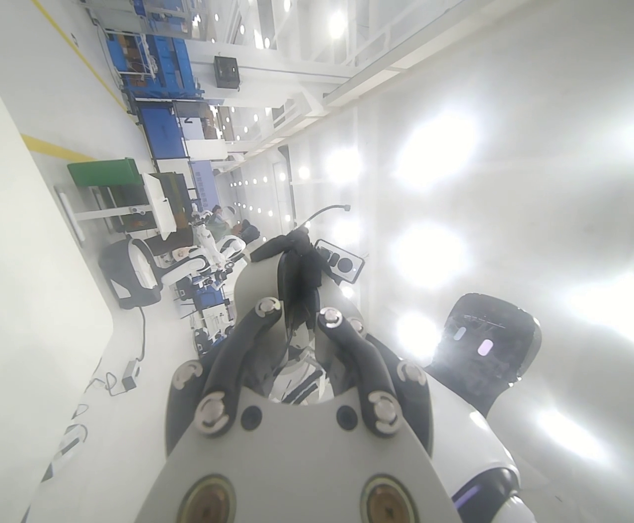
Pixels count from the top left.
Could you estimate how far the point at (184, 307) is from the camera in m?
approximately 5.37 m
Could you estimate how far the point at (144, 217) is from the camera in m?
approximately 2.60 m
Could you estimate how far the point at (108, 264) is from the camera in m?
approximately 1.99 m
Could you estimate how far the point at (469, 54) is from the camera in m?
approximately 4.86 m
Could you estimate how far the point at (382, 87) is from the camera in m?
approximately 6.72 m
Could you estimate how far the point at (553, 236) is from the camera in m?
approximately 4.45 m
